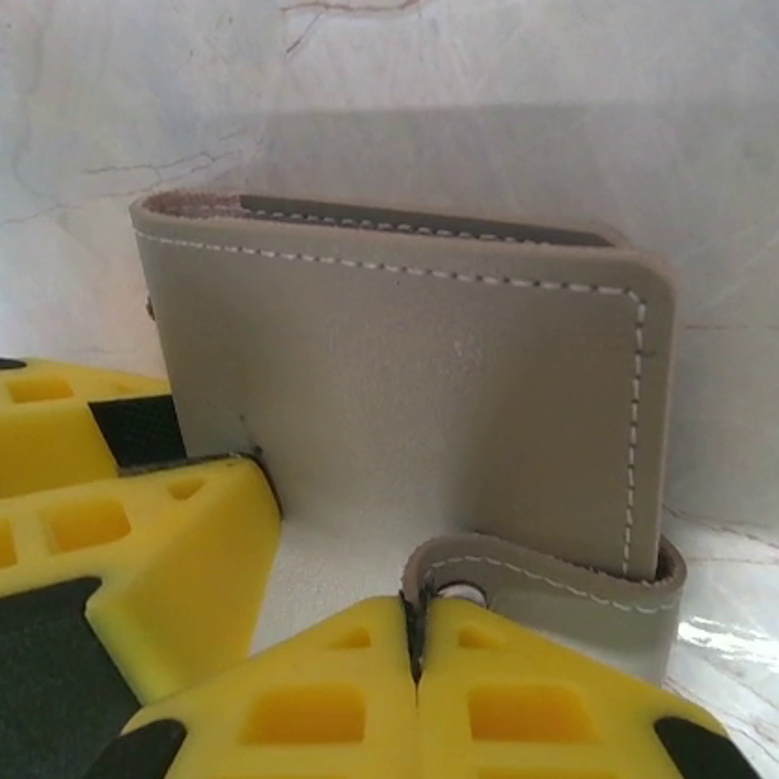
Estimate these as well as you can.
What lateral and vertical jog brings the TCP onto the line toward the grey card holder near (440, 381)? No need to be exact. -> 3 millimeters right and 31 millimeters up to line up with the grey card holder.
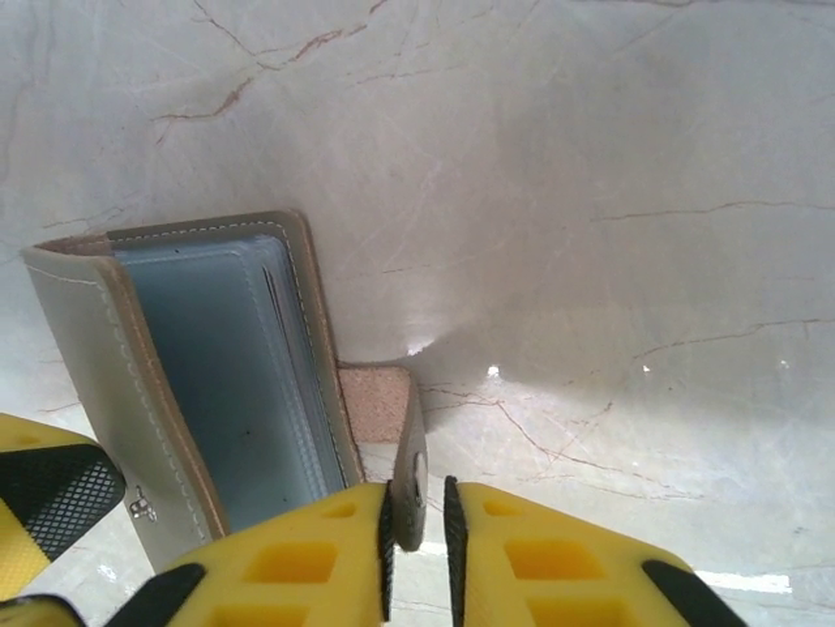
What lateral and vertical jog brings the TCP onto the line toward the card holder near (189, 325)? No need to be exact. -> 51 millimeters left and 20 millimeters up to line up with the card holder.
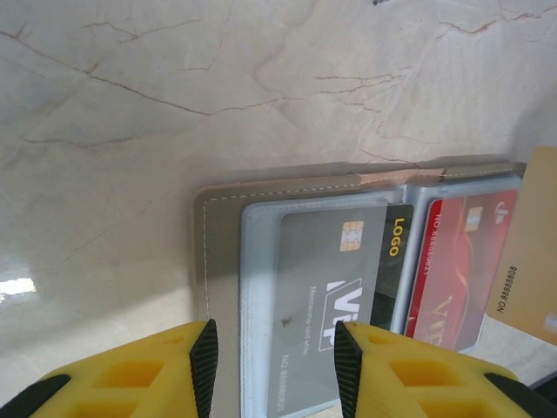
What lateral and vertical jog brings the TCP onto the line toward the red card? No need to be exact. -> 81 millimeters right and 2 millimeters up to line up with the red card.
